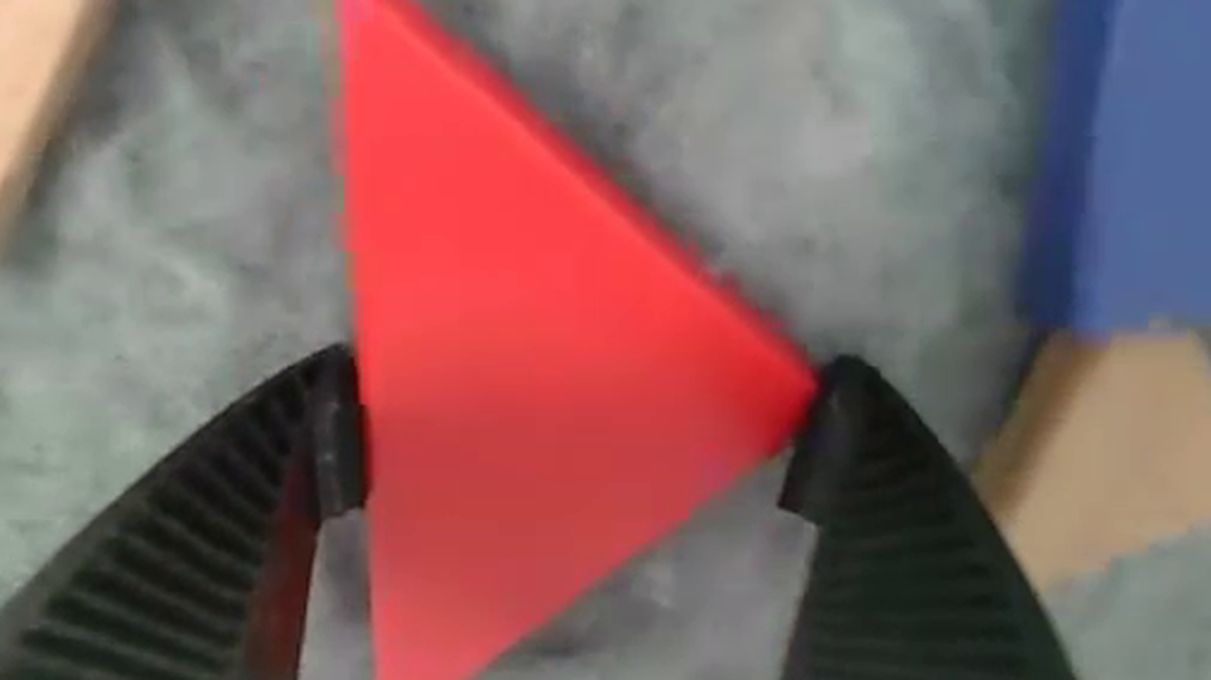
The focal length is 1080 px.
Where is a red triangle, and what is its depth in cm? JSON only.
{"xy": [563, 391], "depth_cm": 11.3}
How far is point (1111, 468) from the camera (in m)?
0.121
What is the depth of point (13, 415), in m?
0.130
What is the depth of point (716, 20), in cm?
10.5
